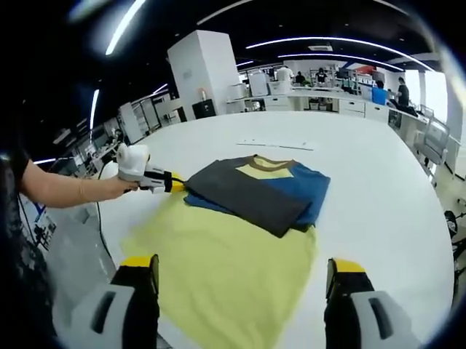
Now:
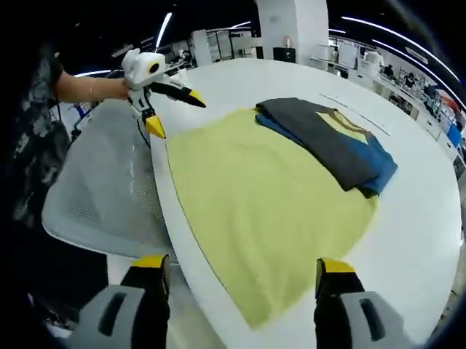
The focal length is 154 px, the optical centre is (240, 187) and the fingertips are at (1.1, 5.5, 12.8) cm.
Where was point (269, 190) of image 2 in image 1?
[213, 269]
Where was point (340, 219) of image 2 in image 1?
[283, 266]
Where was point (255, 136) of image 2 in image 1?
[188, 220]
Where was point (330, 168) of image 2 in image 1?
[259, 223]
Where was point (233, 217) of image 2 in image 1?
[194, 301]
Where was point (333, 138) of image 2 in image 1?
[256, 190]
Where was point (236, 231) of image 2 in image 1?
[201, 311]
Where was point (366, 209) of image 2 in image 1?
[307, 243]
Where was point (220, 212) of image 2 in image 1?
[183, 300]
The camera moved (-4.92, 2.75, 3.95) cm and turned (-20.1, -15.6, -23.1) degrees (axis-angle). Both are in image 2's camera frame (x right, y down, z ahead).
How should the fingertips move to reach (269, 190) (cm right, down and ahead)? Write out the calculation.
In image 1: (213, 269)
Lens distortion: too large to triangulate
Estimated depth ≈ 20.6 cm
Right of the camera = (x - centre x) · depth / focal length = (269 - 240) · 20.6 / 154 = 3.9 cm
Down from the camera = (y - centre y) · depth / focal length = (190 - 187) · 20.6 / 154 = 0.4 cm
Offset = (right, down, depth) - fingertips = (3.9, 0.4, 20.6) - (1.1, 5.5, 12.8) = (2.8, -5.1, 7.8) cm
If I closed now, would that point be between the fingertips? no
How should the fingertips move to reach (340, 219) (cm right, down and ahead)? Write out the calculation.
In image 1: (283, 266)
Lens distortion: too large to triangulate
Estimated depth ≈ 16.7 cm
Right of the camera ≈ 13.0 cm
Down from the camera ≈ 4.1 cm
Offset = (right, down, depth) - fingertips = (13.0, 4.1, 16.7) - (1.1, 5.5, 12.8) = (11.9, -1.4, 3.9) cm
If I closed now, would that point be between the fingertips? no
